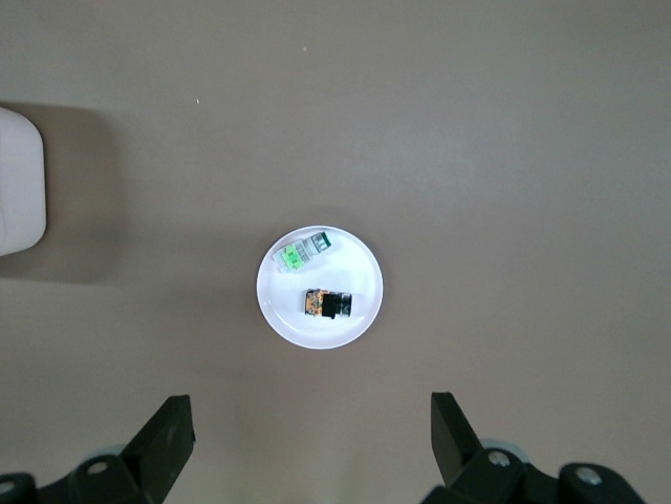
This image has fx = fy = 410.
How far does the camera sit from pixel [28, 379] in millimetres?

644 mm

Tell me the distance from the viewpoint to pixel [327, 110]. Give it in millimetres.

572 mm

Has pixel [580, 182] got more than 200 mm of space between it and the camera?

yes

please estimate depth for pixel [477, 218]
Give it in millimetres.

591 mm

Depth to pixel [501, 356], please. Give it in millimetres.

621 mm

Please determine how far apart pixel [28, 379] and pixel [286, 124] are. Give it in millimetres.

576 mm

